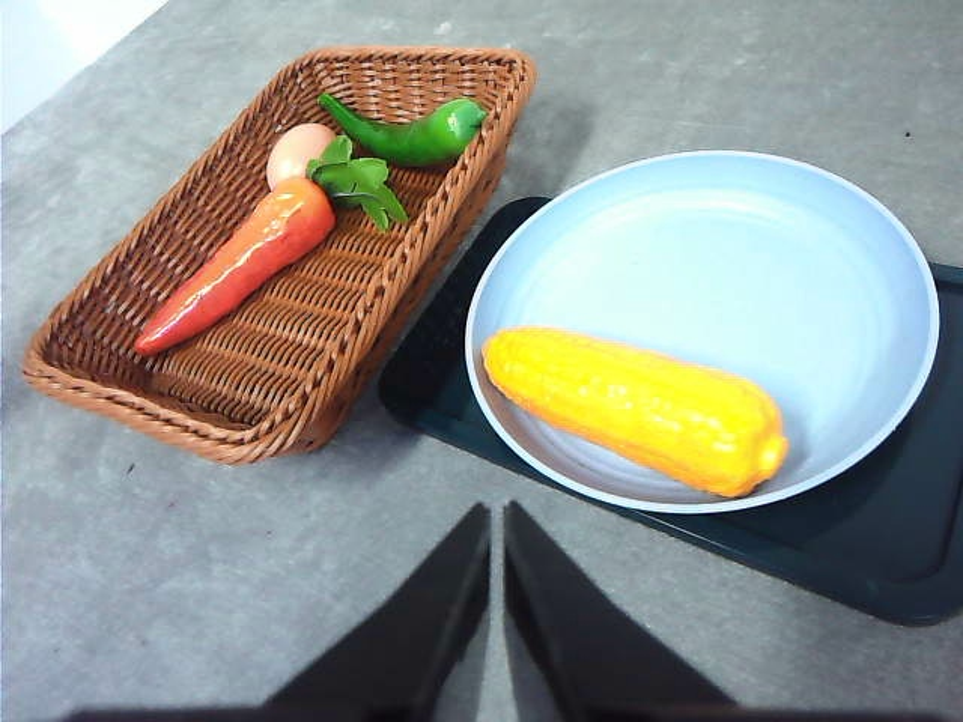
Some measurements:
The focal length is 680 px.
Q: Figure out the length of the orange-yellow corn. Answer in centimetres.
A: I make the orange-yellow corn about 13.0 cm.
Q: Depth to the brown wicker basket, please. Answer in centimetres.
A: Roughly 36.3 cm from the viewpoint.
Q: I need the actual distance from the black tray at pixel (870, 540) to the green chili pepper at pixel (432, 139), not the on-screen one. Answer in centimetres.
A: About 29.2 cm.
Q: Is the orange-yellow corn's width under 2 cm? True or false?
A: false
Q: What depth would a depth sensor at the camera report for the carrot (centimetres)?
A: That's 39.3 cm.
